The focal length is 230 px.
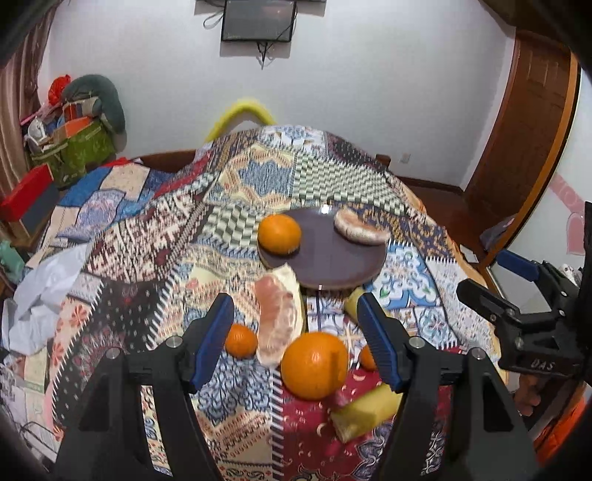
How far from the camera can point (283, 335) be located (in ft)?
0.715

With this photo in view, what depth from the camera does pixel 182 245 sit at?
11.83 inches

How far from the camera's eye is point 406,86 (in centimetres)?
119.1

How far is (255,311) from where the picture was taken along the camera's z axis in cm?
25.4

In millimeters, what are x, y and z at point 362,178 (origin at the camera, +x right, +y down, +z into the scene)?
(169, -154, 555)

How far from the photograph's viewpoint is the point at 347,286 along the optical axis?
26.6 cm

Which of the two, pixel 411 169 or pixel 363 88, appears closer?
pixel 363 88

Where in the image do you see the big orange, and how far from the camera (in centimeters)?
(315, 365), 16.5 centimeters

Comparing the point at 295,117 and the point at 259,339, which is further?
the point at 295,117

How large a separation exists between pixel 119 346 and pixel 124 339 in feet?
0.041

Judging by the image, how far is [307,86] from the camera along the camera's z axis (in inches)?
46.68

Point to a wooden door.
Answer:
(525, 122)

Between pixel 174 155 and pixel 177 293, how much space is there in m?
0.767

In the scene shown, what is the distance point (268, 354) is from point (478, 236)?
2008mm

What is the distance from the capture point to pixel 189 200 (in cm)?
38.4

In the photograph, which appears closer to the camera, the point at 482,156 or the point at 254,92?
the point at 254,92

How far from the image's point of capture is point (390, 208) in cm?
47.4

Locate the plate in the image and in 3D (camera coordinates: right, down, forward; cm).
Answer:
(344,272), at (6.5, 4.6, 30.5)

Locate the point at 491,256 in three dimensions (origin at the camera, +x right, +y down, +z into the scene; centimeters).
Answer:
(117.5, 11.1, 99.4)

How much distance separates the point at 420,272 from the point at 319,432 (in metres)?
0.279
